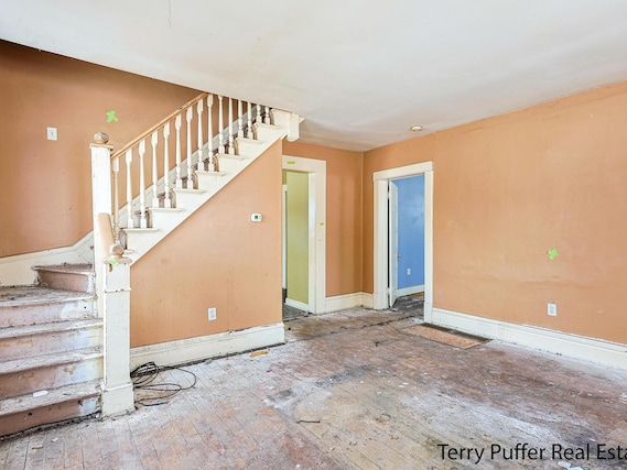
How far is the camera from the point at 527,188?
12.0 feet

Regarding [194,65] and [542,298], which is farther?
[542,298]

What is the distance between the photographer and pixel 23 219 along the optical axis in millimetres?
3086

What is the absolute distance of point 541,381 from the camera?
2.84m

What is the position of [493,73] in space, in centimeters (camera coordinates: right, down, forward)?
(147, -133, 279)

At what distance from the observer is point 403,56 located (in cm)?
251

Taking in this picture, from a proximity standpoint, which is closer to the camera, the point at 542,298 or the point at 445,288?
the point at 542,298

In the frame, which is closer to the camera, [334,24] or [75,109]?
[334,24]

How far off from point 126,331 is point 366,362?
2.11 meters

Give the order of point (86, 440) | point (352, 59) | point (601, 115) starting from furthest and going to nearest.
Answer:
point (601, 115) → point (352, 59) → point (86, 440)

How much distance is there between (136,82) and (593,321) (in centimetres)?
523

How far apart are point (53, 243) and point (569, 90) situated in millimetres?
5135

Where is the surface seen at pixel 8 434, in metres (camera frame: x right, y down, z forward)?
(-1.84, 1.20, 1.98)

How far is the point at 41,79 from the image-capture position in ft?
10.4

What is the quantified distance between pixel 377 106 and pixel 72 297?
10.8 feet

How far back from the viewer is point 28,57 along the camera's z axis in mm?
3114

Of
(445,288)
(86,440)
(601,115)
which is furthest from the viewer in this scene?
(445,288)

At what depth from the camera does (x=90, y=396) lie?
7.22ft

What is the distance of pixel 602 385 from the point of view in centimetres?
275

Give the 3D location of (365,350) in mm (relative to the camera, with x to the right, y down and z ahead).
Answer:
(542, 1219, 3546)

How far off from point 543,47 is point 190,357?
3.85 metres

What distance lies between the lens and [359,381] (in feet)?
9.25

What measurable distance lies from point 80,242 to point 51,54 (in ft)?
6.07
